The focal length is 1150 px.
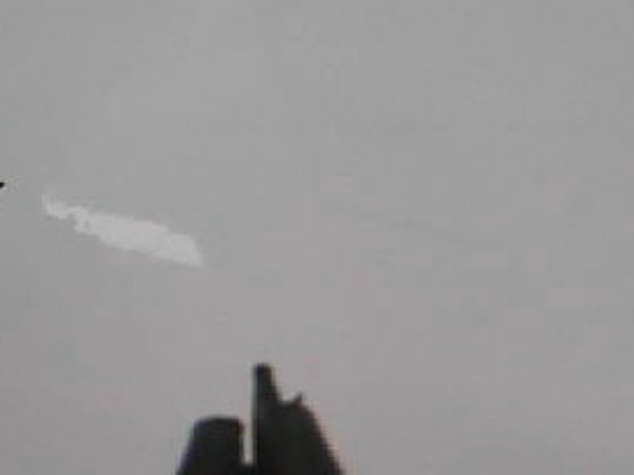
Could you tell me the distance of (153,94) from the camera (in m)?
0.460

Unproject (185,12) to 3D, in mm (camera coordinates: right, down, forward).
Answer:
(-53, -91, 461)

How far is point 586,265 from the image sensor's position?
0.387m

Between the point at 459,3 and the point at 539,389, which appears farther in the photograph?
the point at 459,3

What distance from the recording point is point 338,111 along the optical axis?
429 millimetres

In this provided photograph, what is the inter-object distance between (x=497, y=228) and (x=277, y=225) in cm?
8.2

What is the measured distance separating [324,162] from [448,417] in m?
0.103

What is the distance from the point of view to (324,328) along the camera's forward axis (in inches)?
16.38

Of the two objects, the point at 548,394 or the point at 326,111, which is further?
the point at 326,111

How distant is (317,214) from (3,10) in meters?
0.178

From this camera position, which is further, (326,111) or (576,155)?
(326,111)

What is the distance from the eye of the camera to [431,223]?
16.07 inches

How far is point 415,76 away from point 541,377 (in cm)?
11.6

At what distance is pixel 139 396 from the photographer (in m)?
0.439

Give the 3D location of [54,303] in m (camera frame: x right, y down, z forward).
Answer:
(-0.106, 0.026, 0.460)

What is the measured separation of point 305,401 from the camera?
1.356 feet

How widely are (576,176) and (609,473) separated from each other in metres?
0.096

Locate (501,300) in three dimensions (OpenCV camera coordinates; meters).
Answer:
(0.062, 0.021, 0.395)

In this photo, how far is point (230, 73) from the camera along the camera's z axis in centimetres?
44.9

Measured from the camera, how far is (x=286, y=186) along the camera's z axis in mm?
432

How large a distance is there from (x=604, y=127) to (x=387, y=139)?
0.076 meters
